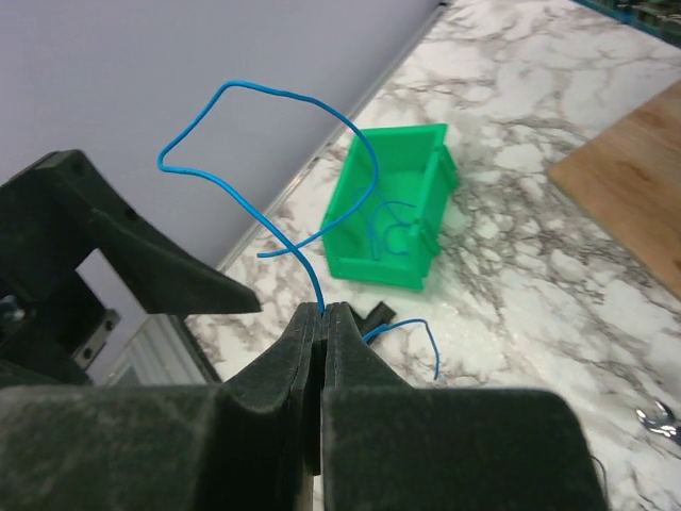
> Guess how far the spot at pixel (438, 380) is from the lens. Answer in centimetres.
approx. 42.6 centimetres
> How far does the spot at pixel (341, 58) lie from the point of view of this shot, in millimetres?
approx. 658 millimetres
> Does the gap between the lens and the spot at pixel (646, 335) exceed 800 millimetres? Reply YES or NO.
NO
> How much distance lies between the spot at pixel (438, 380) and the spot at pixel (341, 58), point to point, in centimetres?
approx. 50.9 centimetres
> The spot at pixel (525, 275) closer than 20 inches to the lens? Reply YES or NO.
YES
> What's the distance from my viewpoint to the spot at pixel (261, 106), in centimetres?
approx. 61.7 centimetres
